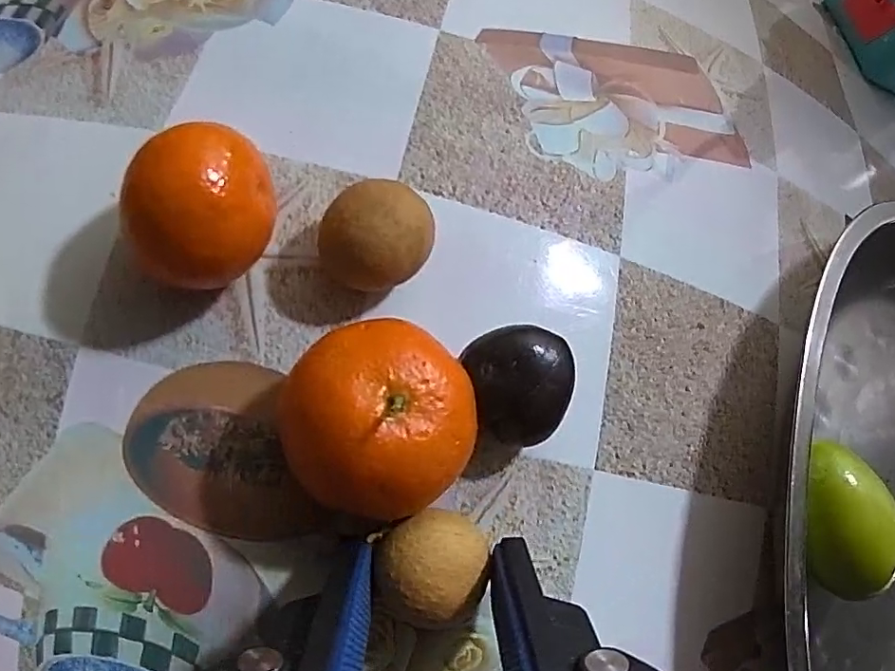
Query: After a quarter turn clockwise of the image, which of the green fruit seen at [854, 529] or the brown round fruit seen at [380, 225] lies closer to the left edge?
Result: The green fruit
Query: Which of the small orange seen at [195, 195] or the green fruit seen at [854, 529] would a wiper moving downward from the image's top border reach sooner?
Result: The small orange
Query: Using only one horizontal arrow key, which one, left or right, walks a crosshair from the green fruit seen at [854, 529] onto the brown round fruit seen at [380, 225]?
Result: Left
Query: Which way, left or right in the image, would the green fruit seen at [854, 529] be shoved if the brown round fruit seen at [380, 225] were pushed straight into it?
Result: Right
